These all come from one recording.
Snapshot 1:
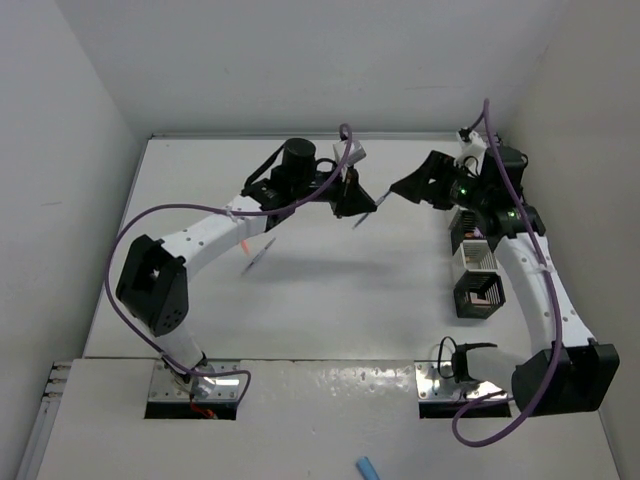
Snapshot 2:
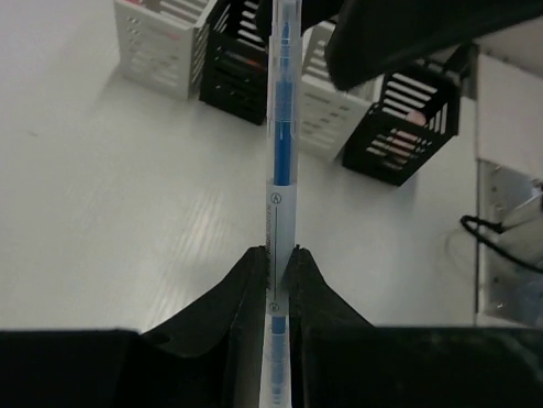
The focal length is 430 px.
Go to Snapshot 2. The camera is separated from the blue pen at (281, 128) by 0.127 metres.
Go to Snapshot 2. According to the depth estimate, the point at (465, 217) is 0.483 metres from the camera.
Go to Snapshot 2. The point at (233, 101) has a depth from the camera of 0.464 metres.
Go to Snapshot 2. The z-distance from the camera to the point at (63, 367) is 0.033 metres.
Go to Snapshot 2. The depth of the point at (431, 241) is 0.473 metres.
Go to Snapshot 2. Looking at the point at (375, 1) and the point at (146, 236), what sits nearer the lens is the point at (375, 1).
